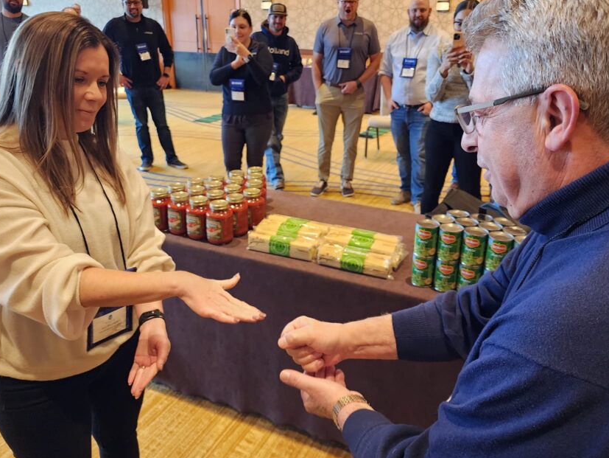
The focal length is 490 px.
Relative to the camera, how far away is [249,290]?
2.02m

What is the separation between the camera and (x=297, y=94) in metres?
10.3

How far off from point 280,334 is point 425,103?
303cm

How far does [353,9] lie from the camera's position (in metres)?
4.61

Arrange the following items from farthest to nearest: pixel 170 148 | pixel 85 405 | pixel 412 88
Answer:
1. pixel 170 148
2. pixel 412 88
3. pixel 85 405

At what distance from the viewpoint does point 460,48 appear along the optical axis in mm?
3249

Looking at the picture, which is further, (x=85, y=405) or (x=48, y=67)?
(x=85, y=405)

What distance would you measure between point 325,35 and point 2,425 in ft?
14.3

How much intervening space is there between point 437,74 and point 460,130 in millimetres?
457

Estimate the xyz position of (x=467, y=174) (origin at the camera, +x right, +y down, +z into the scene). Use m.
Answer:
(1.22, -0.41, 3.63)

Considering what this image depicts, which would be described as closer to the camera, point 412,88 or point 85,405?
point 85,405

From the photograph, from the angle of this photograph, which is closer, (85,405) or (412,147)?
(85,405)

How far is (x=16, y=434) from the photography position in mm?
1241

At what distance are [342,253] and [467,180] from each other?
6.97ft

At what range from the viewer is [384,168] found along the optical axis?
621cm

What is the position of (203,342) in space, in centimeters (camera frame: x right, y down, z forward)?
(-46, 51, 224)

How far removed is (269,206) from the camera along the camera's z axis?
8.11 ft

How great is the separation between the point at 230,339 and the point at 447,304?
1183mm

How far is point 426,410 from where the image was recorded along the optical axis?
185 cm

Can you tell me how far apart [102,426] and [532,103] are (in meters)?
1.43

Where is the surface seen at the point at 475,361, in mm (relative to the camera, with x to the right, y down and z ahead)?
(250, 193, 717)

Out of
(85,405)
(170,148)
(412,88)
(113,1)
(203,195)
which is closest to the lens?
(85,405)

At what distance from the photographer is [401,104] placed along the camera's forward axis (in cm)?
450
